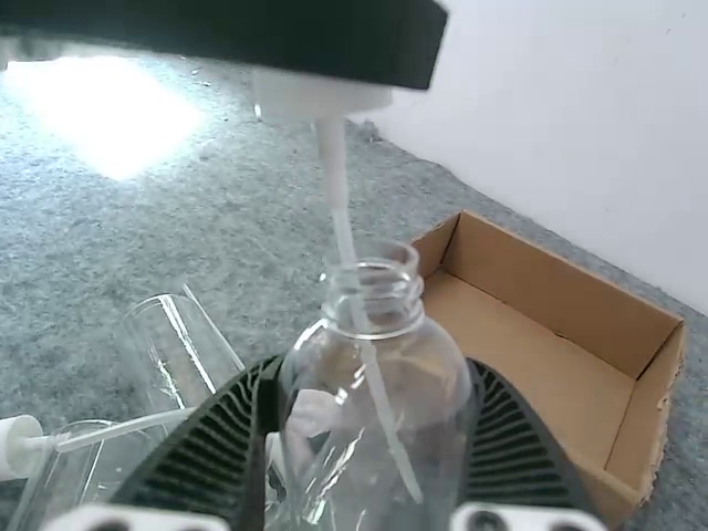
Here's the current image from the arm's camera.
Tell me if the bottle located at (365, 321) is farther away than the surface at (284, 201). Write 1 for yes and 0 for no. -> 0
